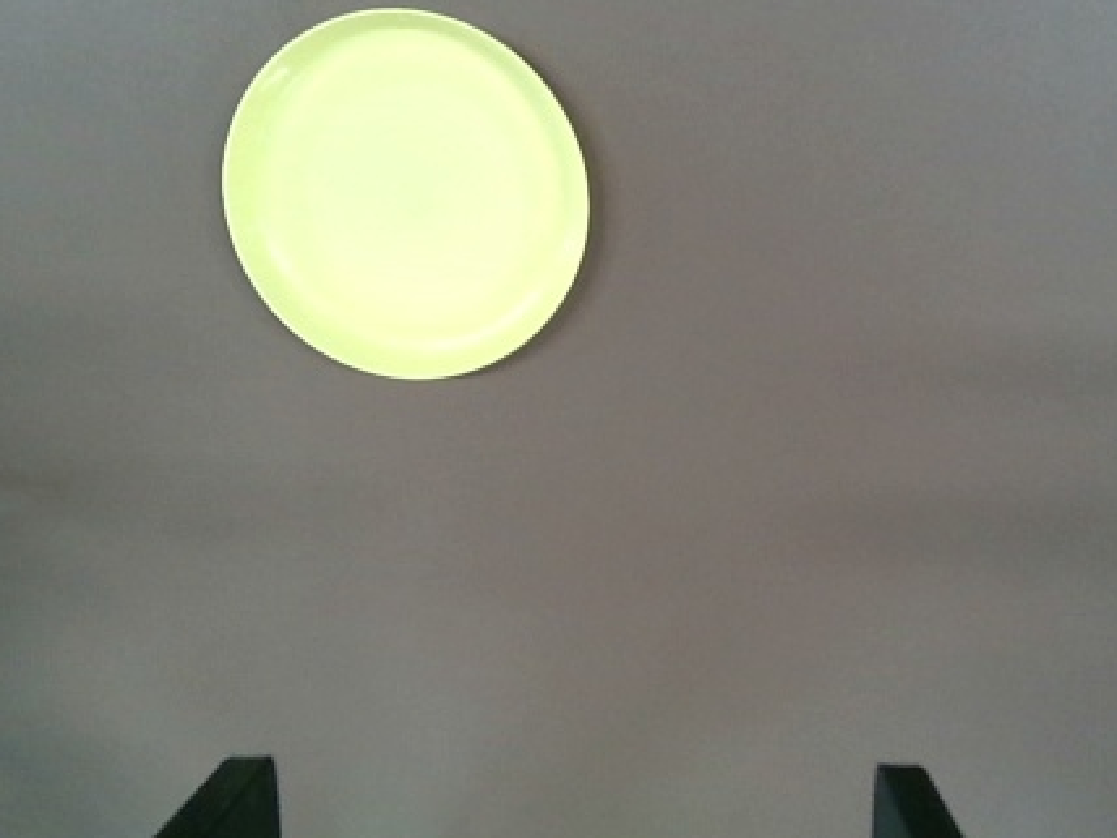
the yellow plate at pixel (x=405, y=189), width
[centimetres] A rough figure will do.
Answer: 18 centimeters
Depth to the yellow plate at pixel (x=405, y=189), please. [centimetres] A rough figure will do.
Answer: 52 centimeters
